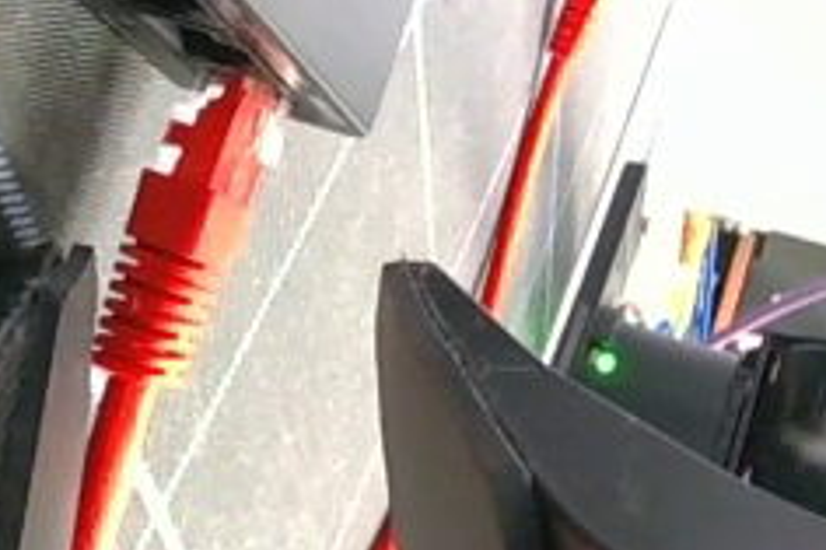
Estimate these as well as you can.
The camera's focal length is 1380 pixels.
Check the length of the red plug at pixel (197, 187). I need it in millimetres. Tell me briefly.
=> The estimated length of the red plug at pixel (197, 187) is 34 millimeters.
